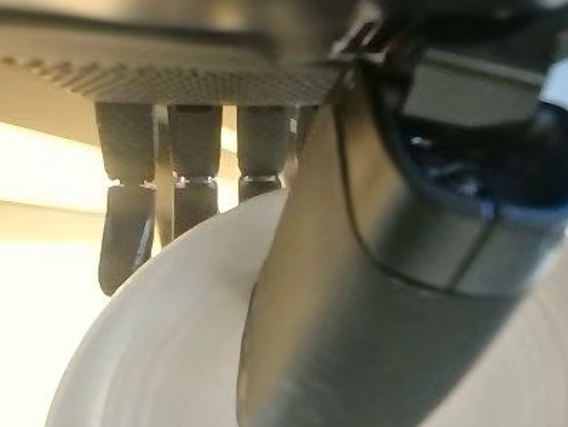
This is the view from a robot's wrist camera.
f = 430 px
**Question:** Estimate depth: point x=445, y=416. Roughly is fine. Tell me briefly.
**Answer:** In camera coordinates, point x=445, y=416 has a depth of 0.16 meters.

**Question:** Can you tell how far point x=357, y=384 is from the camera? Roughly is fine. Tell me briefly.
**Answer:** Relative to the camera, point x=357, y=384 sits at a depth of 0.07 meters.

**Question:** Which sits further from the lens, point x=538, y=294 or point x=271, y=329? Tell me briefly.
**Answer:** Of the two, point x=271, y=329 and point x=538, y=294, the farther is point x=538, y=294.

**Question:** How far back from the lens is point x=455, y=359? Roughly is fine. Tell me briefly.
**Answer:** The camera is separated from point x=455, y=359 by 0.07 meters.

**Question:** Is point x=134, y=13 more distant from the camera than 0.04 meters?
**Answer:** Yes

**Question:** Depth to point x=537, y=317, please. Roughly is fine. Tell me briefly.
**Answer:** In camera coordinates, point x=537, y=317 has a depth of 0.15 meters.

